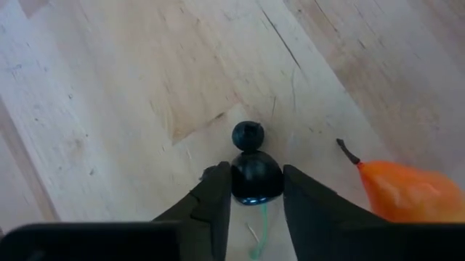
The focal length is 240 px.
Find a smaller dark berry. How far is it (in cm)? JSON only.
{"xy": [249, 136], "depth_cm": 11.0}
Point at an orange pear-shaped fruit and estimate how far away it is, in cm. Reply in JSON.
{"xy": [407, 192], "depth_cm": 8.6}
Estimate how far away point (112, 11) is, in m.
0.137
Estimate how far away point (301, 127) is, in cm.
11.5
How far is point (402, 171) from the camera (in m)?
0.091
